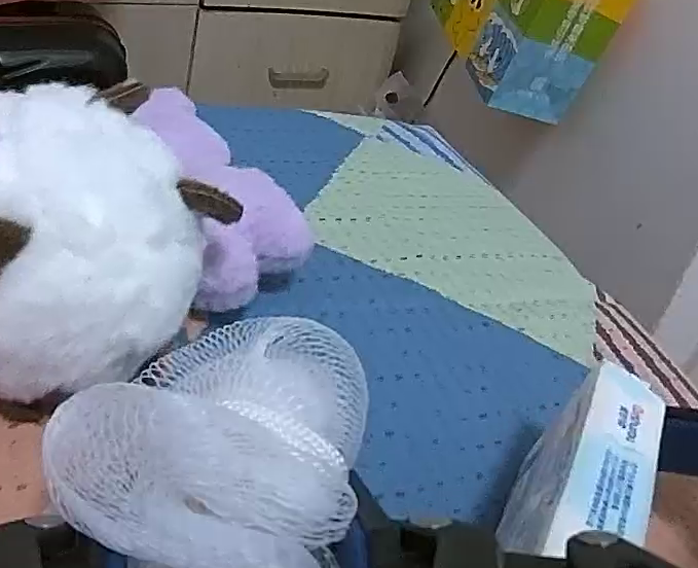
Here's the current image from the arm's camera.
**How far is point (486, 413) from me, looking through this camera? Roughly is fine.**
The photo places point (486, 413) at a depth of 0.24 m.

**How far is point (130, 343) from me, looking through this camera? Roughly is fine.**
The photo places point (130, 343) at a depth of 0.18 m.

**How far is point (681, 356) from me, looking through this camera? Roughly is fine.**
The photo places point (681, 356) at a depth of 0.84 m.

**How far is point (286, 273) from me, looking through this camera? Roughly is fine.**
The photo places point (286, 273) at a depth of 0.27 m.

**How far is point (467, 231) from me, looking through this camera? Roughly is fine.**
The photo places point (467, 231) at a depth of 0.33 m.

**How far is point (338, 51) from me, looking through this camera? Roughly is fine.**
The photo places point (338, 51) at a depth of 1.19 m.

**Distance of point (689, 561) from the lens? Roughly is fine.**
The distance from the camera to point (689, 561) is 0.20 m.

